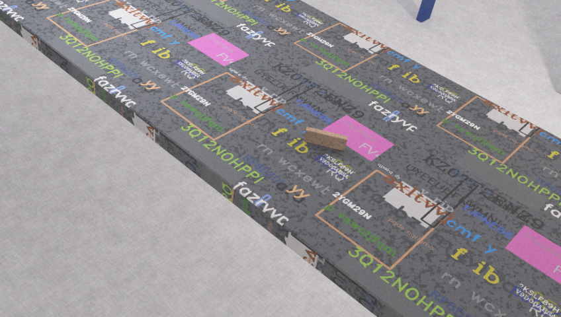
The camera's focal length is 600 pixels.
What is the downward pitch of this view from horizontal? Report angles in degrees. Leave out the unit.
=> 40
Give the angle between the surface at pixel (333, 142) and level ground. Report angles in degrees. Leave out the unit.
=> 90
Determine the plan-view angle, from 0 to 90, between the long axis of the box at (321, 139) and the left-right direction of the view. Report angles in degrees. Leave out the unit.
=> 12
